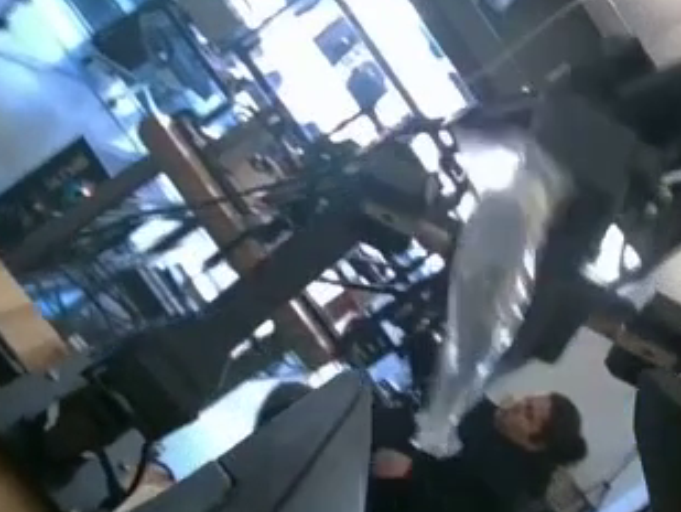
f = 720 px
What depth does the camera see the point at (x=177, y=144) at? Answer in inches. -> 76.0
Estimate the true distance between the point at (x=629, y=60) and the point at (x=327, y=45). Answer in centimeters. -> 428.8
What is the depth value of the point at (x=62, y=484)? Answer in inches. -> 23.9
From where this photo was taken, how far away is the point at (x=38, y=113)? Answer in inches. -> 150.1
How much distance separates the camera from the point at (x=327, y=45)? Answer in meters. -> 4.497
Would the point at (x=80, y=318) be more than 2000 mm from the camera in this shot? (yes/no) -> Yes
